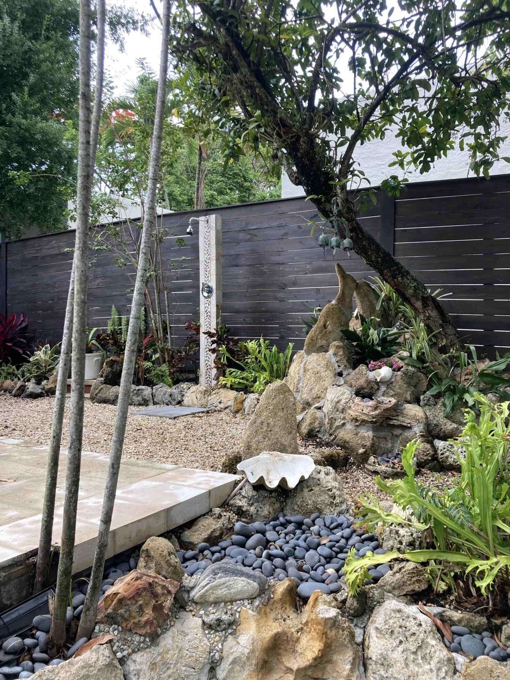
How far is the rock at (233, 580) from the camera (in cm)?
192.0
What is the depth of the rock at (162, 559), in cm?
200.0
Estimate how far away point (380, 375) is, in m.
3.470
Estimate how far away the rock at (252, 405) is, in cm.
492.0
